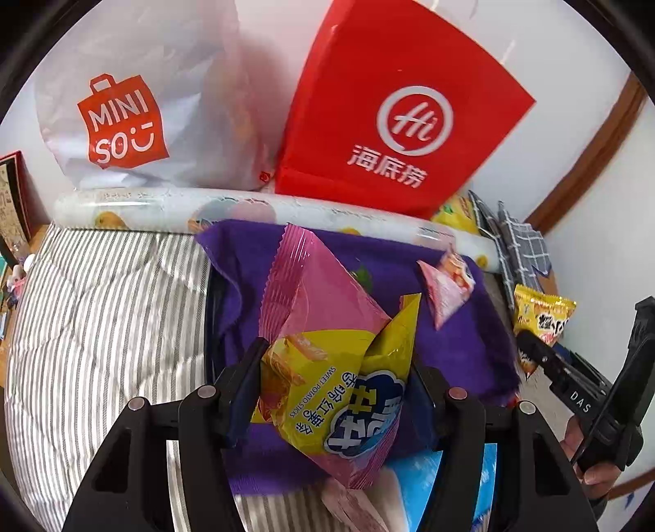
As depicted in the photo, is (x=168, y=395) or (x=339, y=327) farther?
(x=168, y=395)

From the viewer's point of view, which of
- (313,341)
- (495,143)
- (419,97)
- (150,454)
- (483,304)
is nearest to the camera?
(150,454)

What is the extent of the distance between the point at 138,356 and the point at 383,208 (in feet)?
1.019

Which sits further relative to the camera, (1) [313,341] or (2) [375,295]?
(2) [375,295]

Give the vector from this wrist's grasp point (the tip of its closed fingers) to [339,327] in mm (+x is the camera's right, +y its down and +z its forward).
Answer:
(3, -17, -41)

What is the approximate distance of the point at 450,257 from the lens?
278 mm

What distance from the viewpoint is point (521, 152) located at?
0.374m

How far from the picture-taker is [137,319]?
16.1 centimetres

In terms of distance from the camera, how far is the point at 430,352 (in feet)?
0.820

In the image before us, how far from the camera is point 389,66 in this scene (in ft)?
0.526

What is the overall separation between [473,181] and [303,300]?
50.8 cm

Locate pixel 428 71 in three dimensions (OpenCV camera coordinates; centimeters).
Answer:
(8.9, -19.2, 16.2)

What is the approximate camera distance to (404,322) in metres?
0.091

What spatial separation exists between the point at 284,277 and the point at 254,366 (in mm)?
43

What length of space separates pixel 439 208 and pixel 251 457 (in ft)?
1.192

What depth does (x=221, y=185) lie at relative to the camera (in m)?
0.223

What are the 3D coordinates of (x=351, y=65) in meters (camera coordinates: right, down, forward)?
(0.017, -0.184, 0.159)

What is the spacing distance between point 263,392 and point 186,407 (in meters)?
0.036

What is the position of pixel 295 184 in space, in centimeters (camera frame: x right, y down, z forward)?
(-4.2, -10.7, 27.1)

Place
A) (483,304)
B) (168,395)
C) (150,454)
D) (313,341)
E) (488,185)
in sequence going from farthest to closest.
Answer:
(488,185) > (483,304) > (168,395) > (313,341) > (150,454)

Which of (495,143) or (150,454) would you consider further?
(495,143)

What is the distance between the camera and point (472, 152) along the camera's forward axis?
9.42 inches

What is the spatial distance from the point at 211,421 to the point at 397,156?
0.282m

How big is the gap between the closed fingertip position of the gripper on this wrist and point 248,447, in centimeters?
9.9

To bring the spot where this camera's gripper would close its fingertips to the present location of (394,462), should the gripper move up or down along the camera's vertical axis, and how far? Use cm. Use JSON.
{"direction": "down", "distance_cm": 8.7}

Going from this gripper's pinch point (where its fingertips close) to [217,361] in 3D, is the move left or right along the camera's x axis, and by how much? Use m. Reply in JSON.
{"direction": "left", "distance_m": 0.077}

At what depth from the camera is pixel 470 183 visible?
17.45 inches
